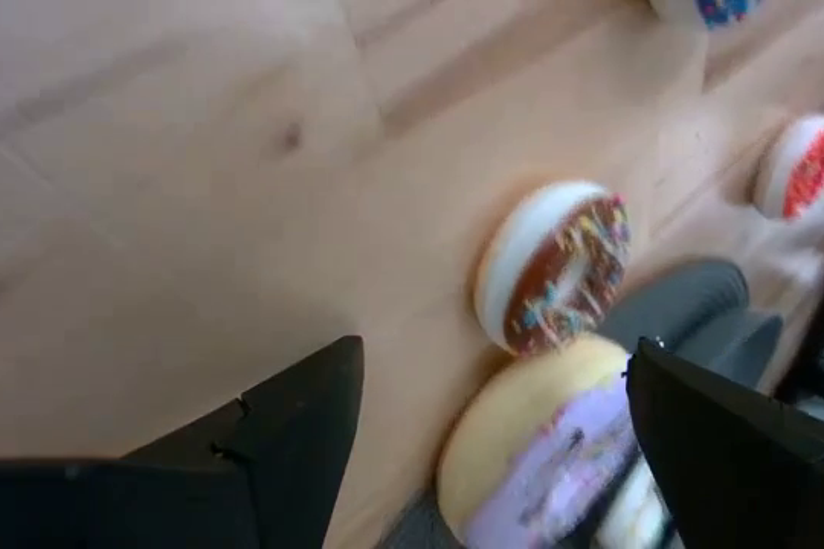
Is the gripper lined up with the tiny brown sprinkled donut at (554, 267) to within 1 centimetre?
no
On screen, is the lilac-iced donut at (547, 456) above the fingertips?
no
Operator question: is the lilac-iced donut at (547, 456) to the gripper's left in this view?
no
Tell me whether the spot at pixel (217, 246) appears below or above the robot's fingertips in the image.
above
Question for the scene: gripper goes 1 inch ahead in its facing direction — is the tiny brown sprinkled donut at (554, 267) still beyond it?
no
